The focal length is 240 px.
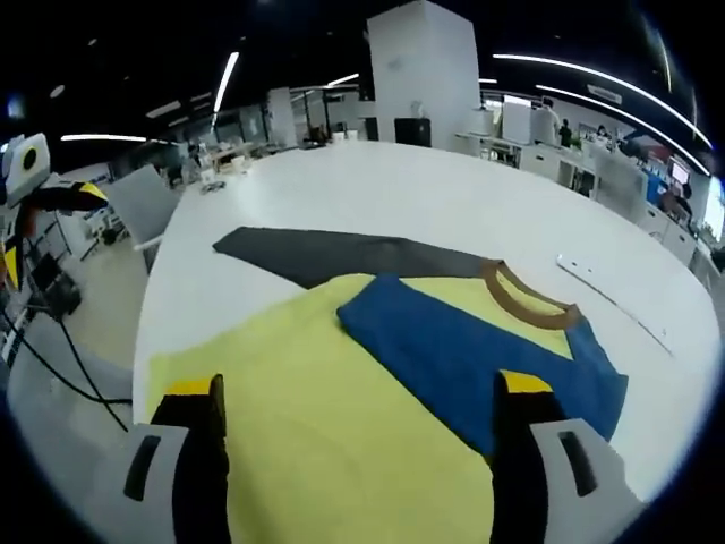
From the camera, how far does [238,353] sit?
20.5 cm

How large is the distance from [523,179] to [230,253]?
0.845 meters

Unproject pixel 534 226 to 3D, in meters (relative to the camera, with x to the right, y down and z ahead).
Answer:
(0.335, -0.089, 0.365)

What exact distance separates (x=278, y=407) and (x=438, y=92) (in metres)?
2.982

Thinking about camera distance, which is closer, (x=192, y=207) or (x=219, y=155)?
(x=192, y=207)

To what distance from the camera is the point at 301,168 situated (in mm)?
854

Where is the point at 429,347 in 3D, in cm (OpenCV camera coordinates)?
(6.2, 6.6, 19.6)

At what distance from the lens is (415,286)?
264mm

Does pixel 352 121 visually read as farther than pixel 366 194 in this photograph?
Yes

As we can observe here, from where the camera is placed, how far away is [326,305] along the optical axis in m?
0.246

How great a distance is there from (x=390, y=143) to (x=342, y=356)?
1304 mm

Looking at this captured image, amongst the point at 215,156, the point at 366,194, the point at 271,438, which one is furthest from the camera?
the point at 215,156

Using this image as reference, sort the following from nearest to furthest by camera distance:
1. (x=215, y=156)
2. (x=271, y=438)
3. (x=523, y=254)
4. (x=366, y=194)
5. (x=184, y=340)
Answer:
(x=271, y=438), (x=184, y=340), (x=523, y=254), (x=366, y=194), (x=215, y=156)

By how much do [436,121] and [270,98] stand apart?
497.9cm

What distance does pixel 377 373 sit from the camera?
0.183 meters

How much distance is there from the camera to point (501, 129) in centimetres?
175.3

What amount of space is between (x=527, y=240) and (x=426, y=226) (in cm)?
17.9

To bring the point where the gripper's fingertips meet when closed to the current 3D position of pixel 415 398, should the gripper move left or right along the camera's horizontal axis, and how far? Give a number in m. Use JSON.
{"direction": "right", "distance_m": 0.031}

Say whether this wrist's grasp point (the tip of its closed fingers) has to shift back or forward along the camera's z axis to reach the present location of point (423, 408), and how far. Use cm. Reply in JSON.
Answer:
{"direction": "forward", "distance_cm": 2.7}

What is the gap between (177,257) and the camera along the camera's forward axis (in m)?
0.389

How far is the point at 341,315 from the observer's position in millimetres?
228

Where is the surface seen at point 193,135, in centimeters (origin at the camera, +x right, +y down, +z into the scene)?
(-439.8, -361.9, 441.3)

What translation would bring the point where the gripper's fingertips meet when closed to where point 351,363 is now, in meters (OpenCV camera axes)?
(-0.018, 0.022, 0.066)

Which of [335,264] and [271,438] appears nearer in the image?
[271,438]

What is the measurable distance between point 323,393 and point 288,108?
686.2 cm

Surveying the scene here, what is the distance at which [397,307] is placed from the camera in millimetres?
235

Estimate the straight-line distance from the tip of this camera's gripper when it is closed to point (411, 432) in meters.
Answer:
0.065
